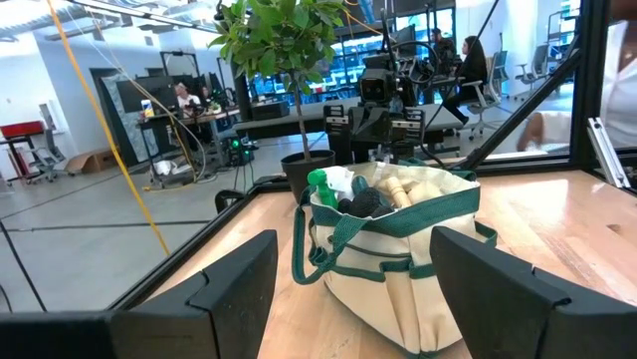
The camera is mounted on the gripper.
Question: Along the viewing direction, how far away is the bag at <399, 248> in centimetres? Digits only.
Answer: 24.3

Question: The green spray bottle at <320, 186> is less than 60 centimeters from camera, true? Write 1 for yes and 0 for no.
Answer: 1

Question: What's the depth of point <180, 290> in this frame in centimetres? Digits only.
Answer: 6.5

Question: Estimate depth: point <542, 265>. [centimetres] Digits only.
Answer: 38.5

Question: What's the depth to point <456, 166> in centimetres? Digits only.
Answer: 72.6

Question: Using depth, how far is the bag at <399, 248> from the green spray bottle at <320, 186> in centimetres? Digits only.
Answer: 10.3

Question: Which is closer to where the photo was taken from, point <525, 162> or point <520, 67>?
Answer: point <525, 162>

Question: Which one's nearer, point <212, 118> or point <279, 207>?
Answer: point <279, 207>

